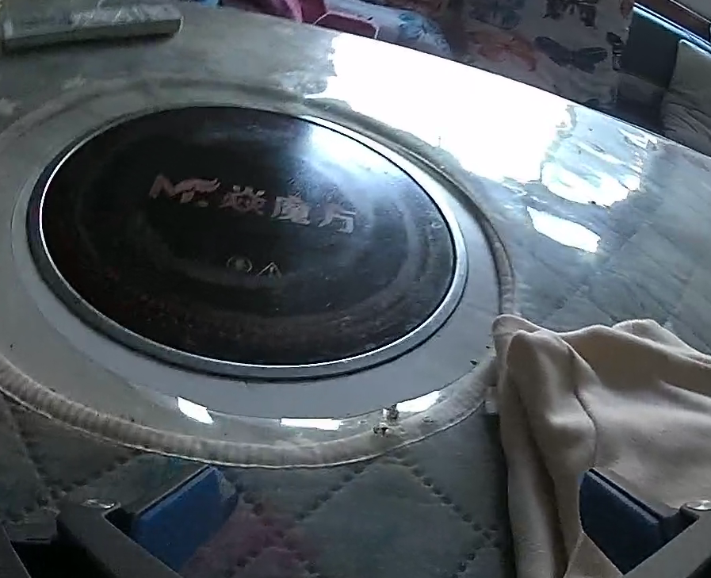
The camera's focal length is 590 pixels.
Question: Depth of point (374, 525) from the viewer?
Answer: Approximately 8 inches.

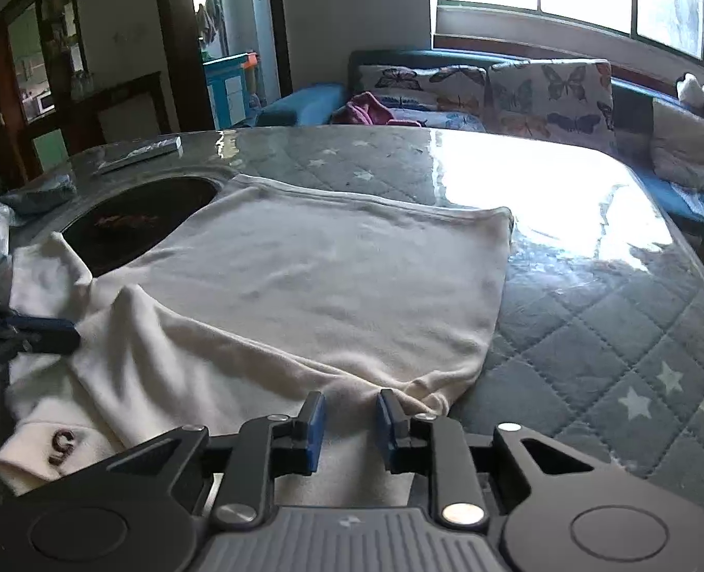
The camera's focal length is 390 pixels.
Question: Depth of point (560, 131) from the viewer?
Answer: Approximately 59 inches.

